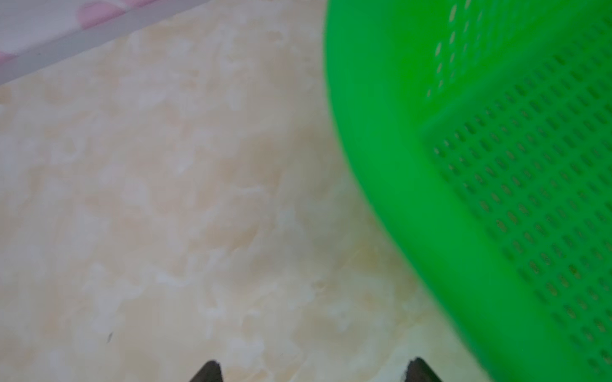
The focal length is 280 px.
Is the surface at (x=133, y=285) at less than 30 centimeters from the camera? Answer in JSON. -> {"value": true}
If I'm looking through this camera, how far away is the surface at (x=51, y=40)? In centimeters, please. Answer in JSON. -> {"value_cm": 21.2}
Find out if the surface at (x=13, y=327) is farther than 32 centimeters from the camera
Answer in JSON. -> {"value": false}
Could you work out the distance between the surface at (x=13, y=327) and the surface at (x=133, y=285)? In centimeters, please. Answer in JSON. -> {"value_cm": 7.5}
